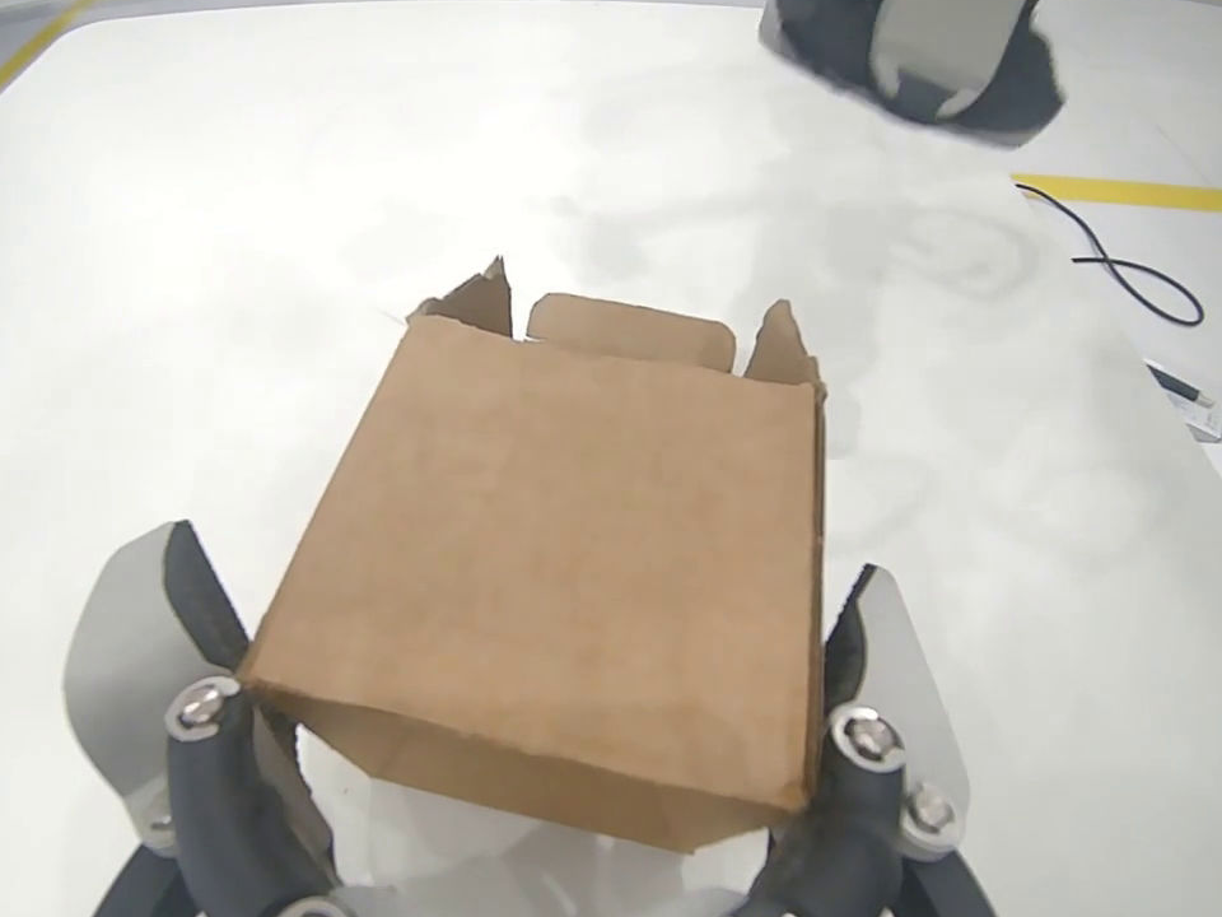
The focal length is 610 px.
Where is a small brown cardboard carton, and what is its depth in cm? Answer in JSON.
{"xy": [549, 594], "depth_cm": 9.2}
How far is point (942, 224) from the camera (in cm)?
28.1
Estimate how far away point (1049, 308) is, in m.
0.252
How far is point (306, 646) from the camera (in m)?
0.087
